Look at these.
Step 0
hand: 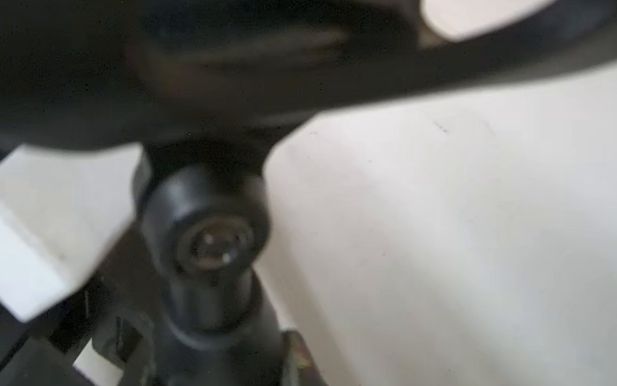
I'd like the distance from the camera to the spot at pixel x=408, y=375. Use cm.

23.5 cm

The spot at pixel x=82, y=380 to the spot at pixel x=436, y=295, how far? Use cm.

18.5 cm

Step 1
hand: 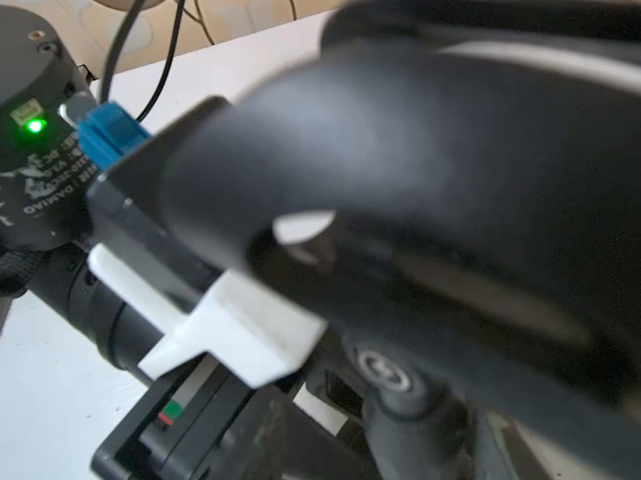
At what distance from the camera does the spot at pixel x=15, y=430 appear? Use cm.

29.1 cm

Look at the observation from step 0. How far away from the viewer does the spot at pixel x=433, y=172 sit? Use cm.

30.7 cm

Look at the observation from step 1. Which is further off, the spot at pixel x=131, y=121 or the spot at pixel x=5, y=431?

the spot at pixel x=5, y=431

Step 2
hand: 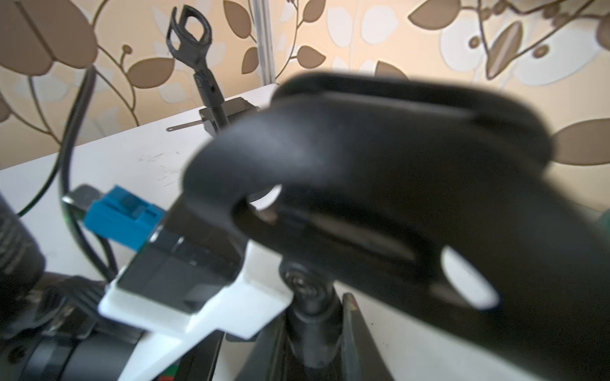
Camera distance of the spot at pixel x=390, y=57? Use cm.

45.1 cm

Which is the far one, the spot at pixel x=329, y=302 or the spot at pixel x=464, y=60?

the spot at pixel x=464, y=60

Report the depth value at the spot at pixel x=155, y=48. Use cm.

50.5 cm

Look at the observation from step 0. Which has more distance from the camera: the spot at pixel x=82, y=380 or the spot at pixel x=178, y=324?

the spot at pixel x=82, y=380

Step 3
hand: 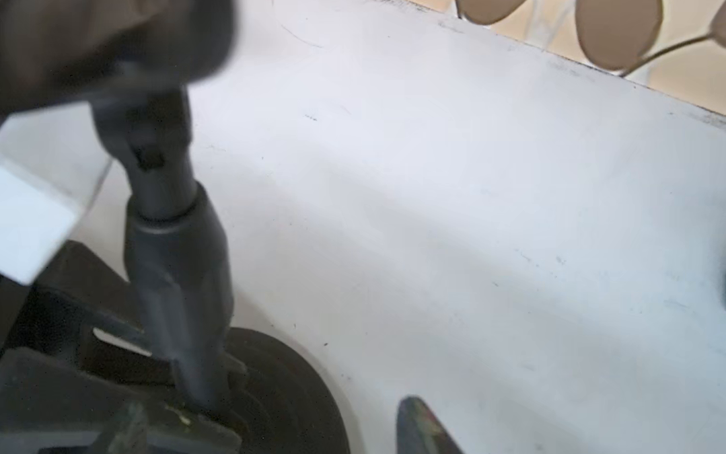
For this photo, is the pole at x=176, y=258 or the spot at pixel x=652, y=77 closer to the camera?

the pole at x=176, y=258

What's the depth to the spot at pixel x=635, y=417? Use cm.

25.9 cm

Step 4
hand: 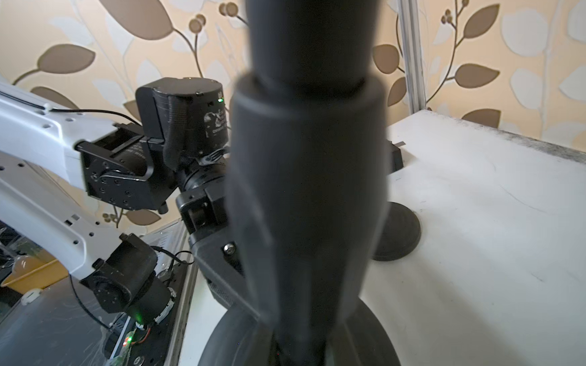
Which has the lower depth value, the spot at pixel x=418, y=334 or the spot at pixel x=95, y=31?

the spot at pixel x=418, y=334

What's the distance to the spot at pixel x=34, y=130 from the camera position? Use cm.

22.9 cm

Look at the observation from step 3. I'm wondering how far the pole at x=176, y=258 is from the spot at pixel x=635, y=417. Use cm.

24.2 cm

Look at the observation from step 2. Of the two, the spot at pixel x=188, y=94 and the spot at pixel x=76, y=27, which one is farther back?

the spot at pixel x=188, y=94

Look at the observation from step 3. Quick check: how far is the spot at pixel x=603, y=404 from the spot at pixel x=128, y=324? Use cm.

22.6 cm

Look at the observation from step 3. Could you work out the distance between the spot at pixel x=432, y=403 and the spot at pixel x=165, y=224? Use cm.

18.3 cm

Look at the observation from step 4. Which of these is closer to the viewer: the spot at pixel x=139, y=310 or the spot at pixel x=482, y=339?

the spot at pixel x=482, y=339

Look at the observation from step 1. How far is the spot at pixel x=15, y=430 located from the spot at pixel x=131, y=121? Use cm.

28.3 cm

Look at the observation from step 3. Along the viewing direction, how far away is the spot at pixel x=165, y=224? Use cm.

9.6 cm

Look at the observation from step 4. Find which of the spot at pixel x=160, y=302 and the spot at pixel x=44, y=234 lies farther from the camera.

the spot at pixel x=160, y=302

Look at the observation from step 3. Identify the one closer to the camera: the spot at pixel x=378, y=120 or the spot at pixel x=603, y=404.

the spot at pixel x=603, y=404

